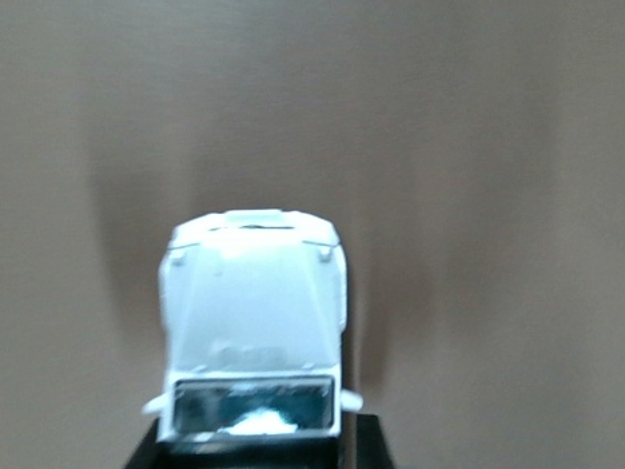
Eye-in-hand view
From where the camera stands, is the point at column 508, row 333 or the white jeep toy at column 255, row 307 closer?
white jeep toy at column 255, row 307
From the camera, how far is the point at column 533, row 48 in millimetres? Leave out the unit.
149
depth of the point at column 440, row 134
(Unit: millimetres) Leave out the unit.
152
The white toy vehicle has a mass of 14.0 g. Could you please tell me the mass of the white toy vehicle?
The white toy vehicle has a mass of 14.0 g.
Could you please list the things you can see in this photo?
A white toy vehicle, dark gripper parts at the bottom edge, and a plain greyish-brown surface are in view.
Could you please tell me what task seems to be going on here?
Gripping a toy vehicle
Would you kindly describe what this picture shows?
The picture shows a slightly blurry view of a white toy vehicle with a dark windshield, at the black gripper in front of a plain greyish-brown surface.
